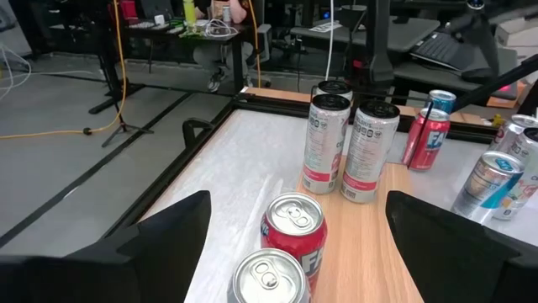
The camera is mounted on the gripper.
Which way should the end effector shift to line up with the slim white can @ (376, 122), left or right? right
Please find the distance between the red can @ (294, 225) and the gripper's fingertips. around 145 mm
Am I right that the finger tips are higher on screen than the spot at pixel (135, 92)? no
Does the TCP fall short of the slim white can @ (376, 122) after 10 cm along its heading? yes
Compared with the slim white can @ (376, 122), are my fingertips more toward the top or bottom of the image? bottom
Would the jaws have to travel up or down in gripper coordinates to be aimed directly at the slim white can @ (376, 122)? down
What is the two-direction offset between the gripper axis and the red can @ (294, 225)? 10 mm to the right, 90 mm down
